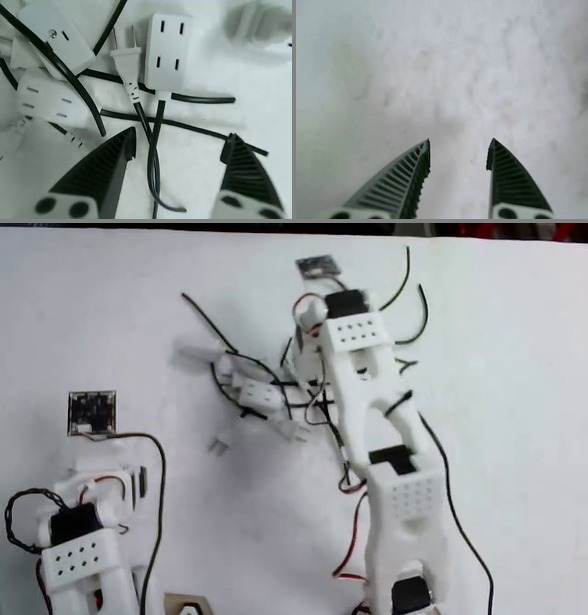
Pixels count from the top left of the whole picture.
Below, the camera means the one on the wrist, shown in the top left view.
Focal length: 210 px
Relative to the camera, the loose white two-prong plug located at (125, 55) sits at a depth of 13.8 cm.
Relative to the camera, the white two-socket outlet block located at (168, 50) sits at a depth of 12.9 cm.
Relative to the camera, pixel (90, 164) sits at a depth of 9.6 cm.
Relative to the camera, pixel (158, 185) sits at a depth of 17.8 cm.
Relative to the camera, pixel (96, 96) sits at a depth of 16.1 cm.
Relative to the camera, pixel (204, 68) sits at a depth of 15.3 cm.
